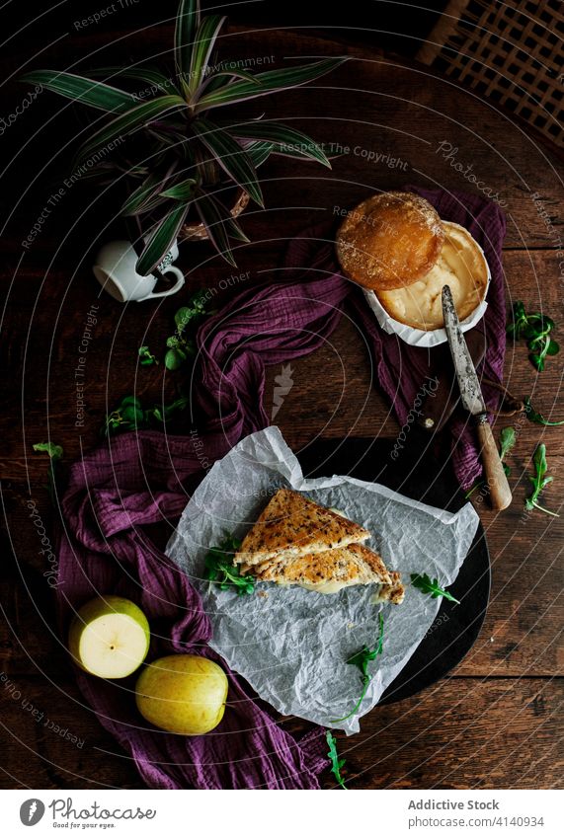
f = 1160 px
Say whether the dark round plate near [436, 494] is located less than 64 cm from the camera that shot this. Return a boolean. false
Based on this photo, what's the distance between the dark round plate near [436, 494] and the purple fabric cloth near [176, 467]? It's about 23.9 cm.
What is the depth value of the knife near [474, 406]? Roughly 105.5 cm from the viewpoint.
